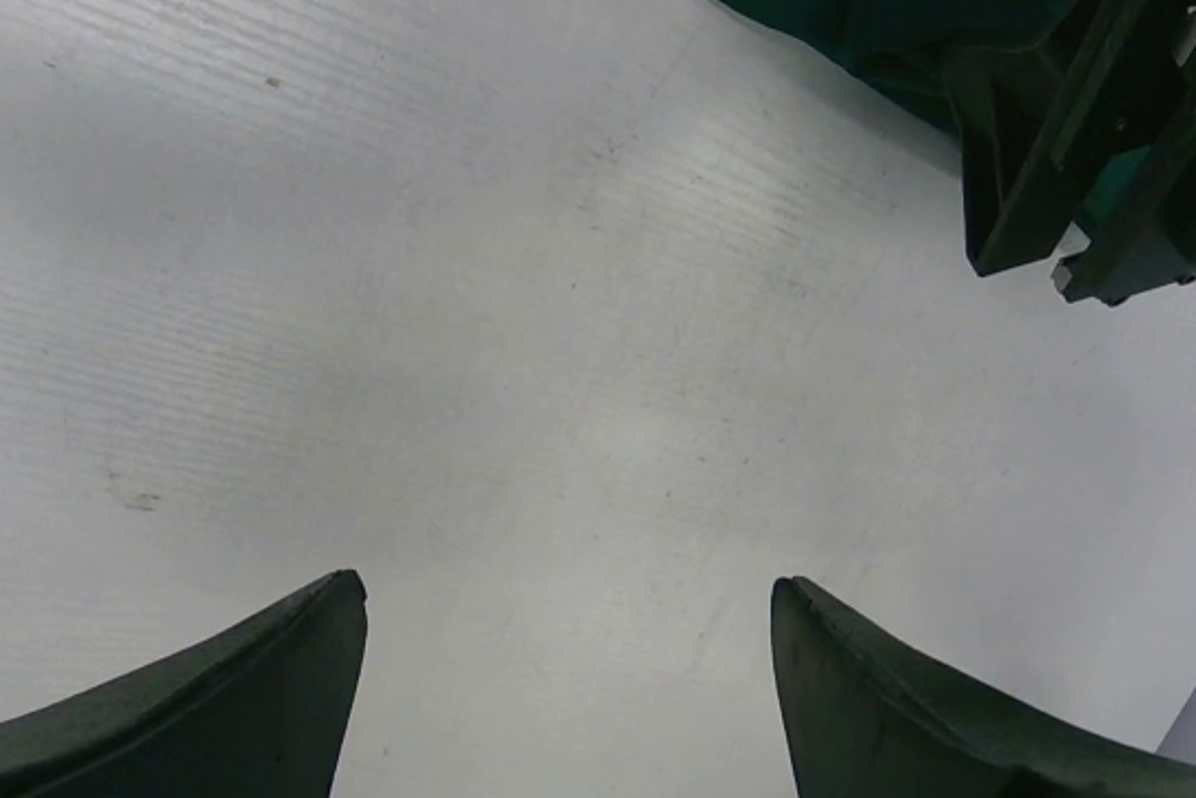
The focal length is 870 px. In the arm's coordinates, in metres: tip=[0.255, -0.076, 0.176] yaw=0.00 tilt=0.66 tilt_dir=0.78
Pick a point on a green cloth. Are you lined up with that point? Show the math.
Green cloth: pixel (878, 9)
Going straight down, the gripper lands at: (349, 354)
Gap right in the picture ~ 0.169 m
Gap up in the picture ~ 0.101 m
Picture right, in the arm's axes = (cos(yaw), sin(yaw)) = (cos(0.00), sin(0.00)) = (1.000, 0.000)
Picture up, in the arm's axes = (-sin(yaw), cos(yaw)) = (0.000, 1.000)
Move = gap right * picture right + gap up * picture up = 0.169 * (1.000, 0.000) + 0.101 * (0.000, 1.000) = (0.169, 0.101) m
Goal = tip + move = (0.255, -0.076) + (0.169, 0.101) = (0.424, 0.025) m
Length of the move = sqrt(0.169**2 + 0.101**2) = 0.197 m
Lined up (within 0.02 m)? 0.197 >= 0.02, so no
